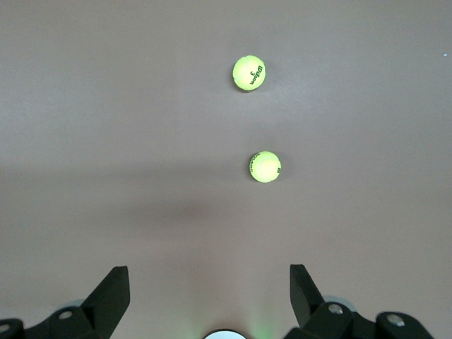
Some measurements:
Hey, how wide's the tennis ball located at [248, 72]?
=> The span of the tennis ball located at [248, 72] from edge to edge is 6.6 cm.
